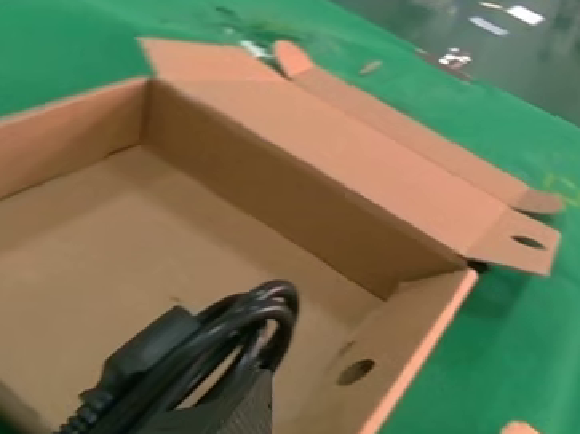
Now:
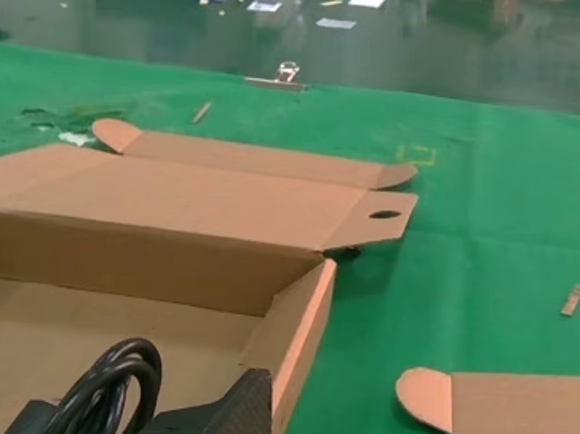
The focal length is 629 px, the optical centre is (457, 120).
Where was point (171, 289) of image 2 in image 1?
[304, 233]
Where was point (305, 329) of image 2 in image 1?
[437, 338]
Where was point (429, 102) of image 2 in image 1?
out of view
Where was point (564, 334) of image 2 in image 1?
out of view
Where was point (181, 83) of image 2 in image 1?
[358, 33]
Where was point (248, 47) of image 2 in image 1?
[400, 18]
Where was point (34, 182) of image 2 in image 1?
[215, 78]
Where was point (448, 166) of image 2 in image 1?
out of view
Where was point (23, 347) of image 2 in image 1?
[157, 232]
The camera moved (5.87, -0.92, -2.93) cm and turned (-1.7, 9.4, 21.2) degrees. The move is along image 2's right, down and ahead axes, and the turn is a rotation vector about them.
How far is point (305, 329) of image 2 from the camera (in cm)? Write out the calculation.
Same point in image 1: (437, 338)
Lens distortion: small
With the camera's turn undone = (437, 338) rotated by (1.7, -9.4, -21.2) degrees = (413, 331)
Shift in x = 413 - 305 = 108 px
Pixels from centre = 413 - 457 = -44 px
Depth = (focal length * move right - pixels from centre * move ahead) / shift = (629 * 5.87 - (-44) * (-2.93)) / 108 = (3692.23 - 128.92) / 108 = 3563.31 / 108 = 33.0 cm
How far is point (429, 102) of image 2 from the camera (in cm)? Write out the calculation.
Same point in image 1: out of view, so can't triangulate
Depth ≈ 74.2 cm
